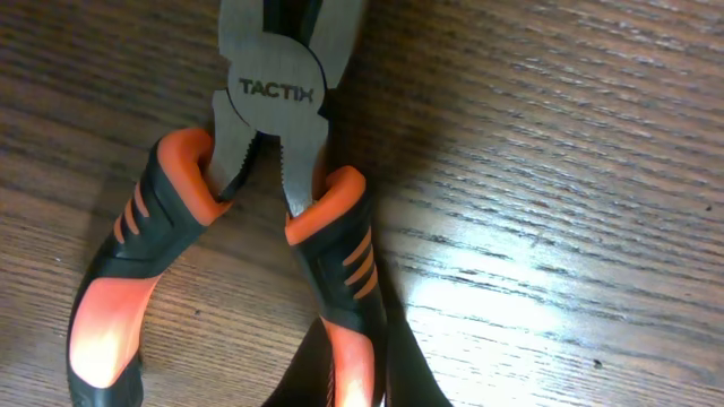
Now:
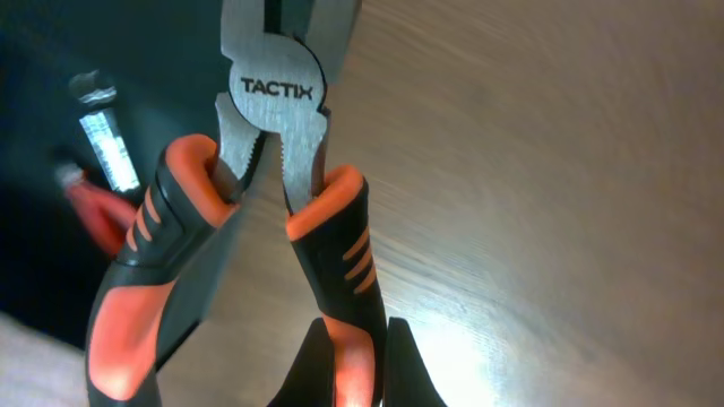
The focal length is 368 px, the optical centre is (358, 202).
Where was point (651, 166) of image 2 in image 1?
out of view
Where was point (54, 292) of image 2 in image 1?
out of view
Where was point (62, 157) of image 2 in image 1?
out of view
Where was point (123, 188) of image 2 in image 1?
out of view
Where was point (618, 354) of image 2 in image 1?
out of view
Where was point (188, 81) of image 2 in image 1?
out of view
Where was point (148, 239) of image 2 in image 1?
on the gripper
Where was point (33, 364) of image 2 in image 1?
out of view
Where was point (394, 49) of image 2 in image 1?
out of view
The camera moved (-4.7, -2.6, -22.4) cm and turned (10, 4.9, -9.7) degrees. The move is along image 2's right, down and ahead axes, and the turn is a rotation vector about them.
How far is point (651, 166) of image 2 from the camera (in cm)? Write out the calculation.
In image 1: out of view, so can't triangulate
Estimated depth ≈ 28.2 cm
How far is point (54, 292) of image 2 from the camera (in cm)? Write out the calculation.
In image 1: out of view, so can't triangulate
Estimated depth ≈ 32.6 cm
